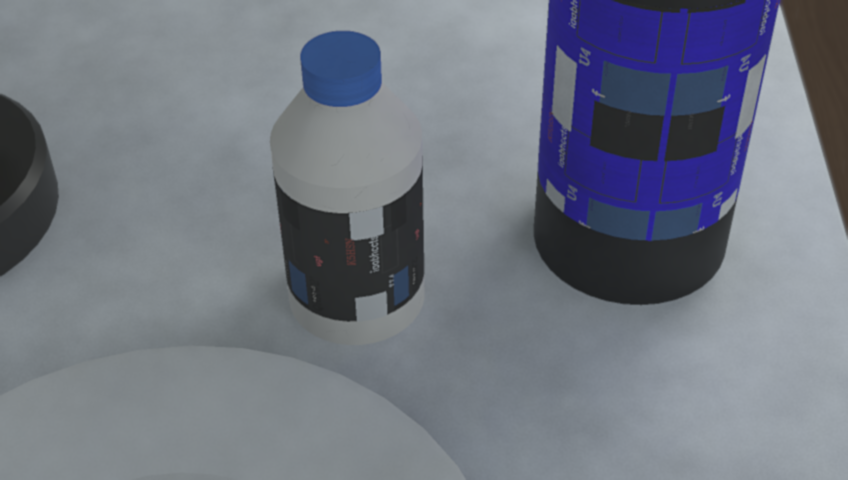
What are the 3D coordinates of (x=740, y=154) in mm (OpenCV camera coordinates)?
(129, -35, 534)

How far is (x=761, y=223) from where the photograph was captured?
23.90 inches

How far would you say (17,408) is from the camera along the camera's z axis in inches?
20.25

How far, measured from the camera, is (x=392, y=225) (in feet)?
1.691

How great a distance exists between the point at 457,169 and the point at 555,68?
12.9cm

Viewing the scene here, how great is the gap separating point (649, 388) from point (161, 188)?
0.823 ft

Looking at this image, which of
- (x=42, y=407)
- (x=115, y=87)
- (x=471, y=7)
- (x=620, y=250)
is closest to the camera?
(x=42, y=407)

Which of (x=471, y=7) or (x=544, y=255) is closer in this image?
(x=544, y=255)

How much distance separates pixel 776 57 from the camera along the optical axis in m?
0.696

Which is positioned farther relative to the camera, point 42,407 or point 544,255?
point 544,255

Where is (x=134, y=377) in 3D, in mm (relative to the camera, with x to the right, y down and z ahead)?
(-116, 55, 526)

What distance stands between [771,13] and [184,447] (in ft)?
0.911

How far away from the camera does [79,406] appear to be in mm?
518

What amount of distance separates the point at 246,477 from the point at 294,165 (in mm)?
121

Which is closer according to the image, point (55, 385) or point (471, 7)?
point (55, 385)

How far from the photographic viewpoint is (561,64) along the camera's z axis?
1.675 feet

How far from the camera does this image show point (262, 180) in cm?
63.2

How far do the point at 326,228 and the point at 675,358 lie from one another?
15.8 centimetres

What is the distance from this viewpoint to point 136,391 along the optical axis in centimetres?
52.3

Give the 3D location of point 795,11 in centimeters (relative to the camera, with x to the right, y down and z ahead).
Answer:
(61.3, -37.7, 216.9)

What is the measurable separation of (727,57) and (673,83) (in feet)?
0.071

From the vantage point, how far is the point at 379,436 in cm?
50.4

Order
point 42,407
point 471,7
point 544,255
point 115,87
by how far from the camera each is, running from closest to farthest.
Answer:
1. point 42,407
2. point 544,255
3. point 115,87
4. point 471,7
